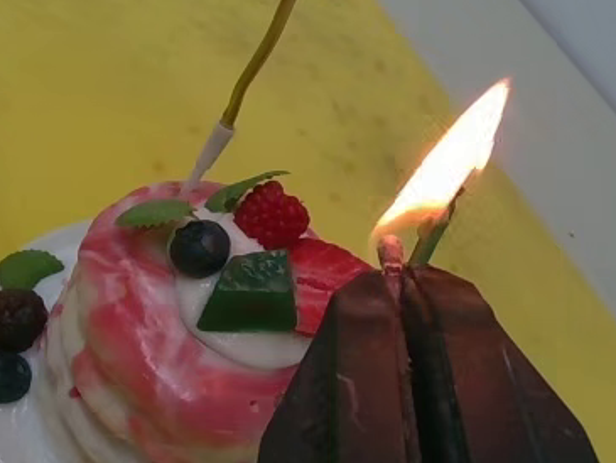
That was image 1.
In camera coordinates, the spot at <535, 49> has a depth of 0.644 m.
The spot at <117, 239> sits 0.173 m from the camera.
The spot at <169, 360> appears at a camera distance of 0.157 m.
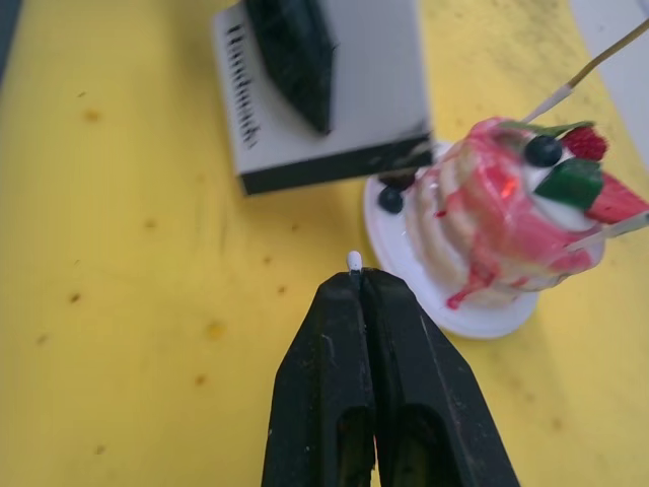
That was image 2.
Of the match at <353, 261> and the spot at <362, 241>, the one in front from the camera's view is the match at <353, 261>.
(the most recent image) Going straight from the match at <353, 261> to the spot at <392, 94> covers 0.068 m.
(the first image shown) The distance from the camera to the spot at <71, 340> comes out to 0.173 m.
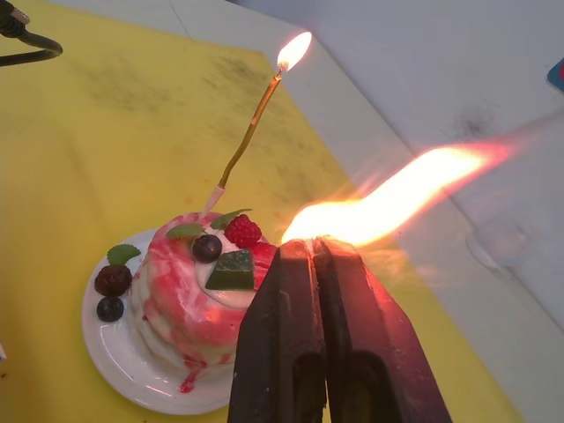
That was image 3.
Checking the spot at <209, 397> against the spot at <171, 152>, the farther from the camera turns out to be the spot at <171, 152>.
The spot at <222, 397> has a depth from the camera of 0.200 m.
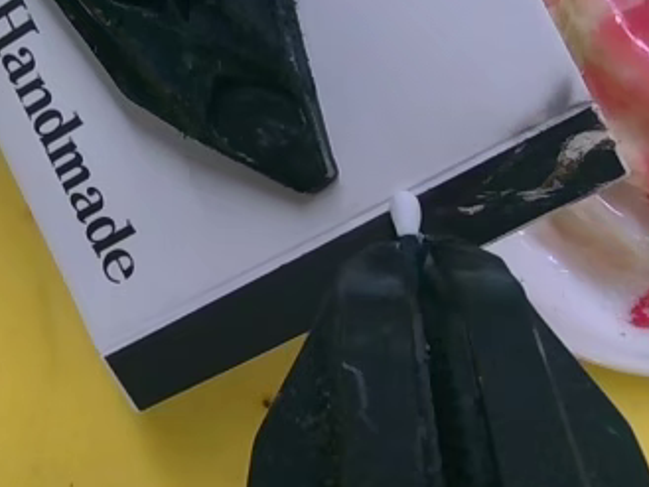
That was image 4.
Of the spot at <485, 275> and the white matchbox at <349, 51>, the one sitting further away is the white matchbox at <349, 51>.
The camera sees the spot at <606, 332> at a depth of 0.171 m.
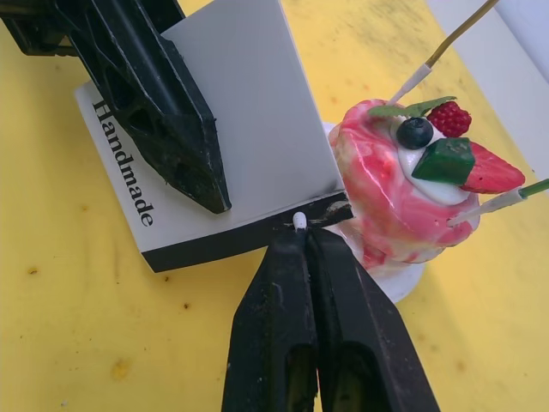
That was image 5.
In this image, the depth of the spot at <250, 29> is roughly 0.093 m.
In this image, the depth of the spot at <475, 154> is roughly 0.156 m.
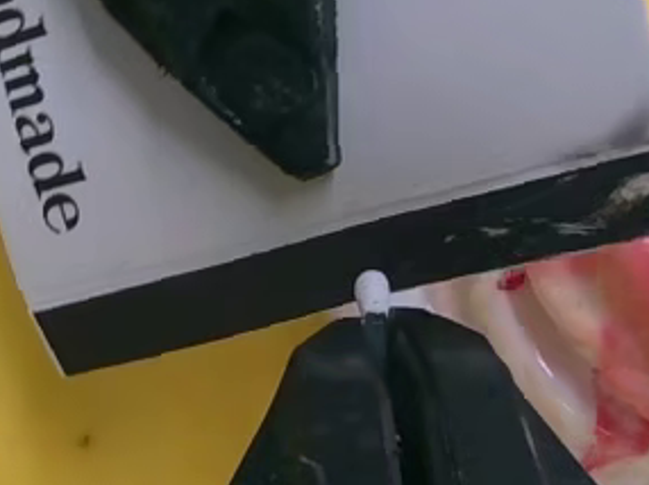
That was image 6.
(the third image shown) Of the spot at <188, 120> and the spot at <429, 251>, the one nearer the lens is the spot at <188, 120>.
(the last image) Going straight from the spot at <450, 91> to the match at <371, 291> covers 0.025 m.
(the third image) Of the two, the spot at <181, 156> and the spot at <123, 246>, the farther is the spot at <181, 156>.
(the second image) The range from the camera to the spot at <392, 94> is 0.137 m.
